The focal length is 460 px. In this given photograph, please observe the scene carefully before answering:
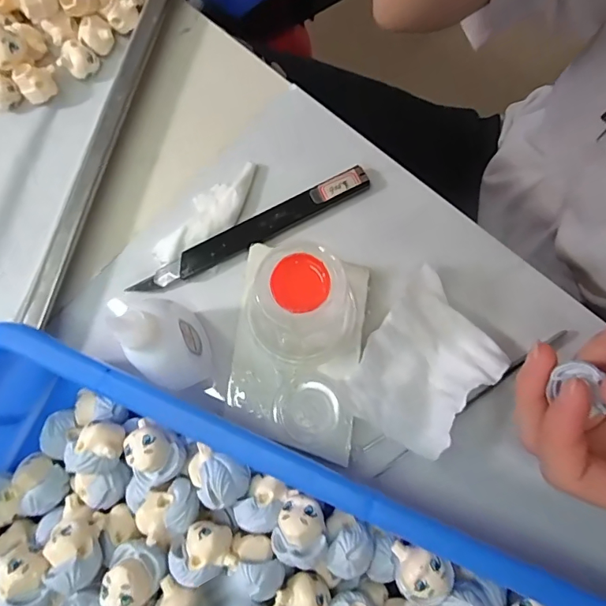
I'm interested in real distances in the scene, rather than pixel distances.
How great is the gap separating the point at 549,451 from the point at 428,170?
33.9cm

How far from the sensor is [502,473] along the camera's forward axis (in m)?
0.249

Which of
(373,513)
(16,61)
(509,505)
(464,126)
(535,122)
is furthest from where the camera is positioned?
(464,126)

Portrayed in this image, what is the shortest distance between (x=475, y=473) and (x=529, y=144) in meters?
0.299

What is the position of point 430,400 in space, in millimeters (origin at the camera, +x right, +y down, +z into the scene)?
(68, 52, 247)

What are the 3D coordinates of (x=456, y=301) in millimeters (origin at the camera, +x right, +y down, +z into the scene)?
(88, -1, 265)

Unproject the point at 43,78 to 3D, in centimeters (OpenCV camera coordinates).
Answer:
(-15.6, -13.5, 27.9)

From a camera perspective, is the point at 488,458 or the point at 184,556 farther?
the point at 488,458

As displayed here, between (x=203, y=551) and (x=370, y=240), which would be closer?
(x=203, y=551)

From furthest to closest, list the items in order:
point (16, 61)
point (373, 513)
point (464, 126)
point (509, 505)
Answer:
point (464, 126), point (16, 61), point (509, 505), point (373, 513)

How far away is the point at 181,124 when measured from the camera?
0.953 feet

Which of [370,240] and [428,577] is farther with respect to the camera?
[370,240]

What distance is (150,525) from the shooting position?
20.0 centimetres

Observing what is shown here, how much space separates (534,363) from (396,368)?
0.075 meters

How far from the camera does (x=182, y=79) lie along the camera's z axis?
30.1 cm

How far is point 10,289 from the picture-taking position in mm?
267

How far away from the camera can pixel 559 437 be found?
0.583ft

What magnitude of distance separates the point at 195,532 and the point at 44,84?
26.7 cm

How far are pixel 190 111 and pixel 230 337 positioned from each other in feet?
0.486

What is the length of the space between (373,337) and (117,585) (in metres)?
0.162

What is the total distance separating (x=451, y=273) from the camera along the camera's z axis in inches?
10.68

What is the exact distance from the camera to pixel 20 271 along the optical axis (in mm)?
270

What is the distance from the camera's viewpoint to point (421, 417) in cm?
24.4
